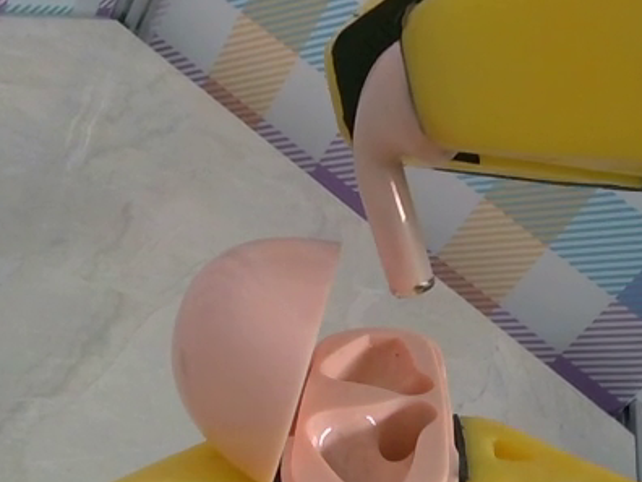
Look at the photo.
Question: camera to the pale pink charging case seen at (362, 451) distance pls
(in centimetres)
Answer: 7.7 cm

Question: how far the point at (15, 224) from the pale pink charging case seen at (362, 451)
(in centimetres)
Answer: 38.1 cm

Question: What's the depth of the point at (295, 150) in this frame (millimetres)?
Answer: 763 mm

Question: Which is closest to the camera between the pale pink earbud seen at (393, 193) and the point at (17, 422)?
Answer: the pale pink earbud seen at (393, 193)

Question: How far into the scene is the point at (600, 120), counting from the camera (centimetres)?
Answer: 5.9 cm

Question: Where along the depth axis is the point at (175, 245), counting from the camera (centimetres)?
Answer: 46.9 cm

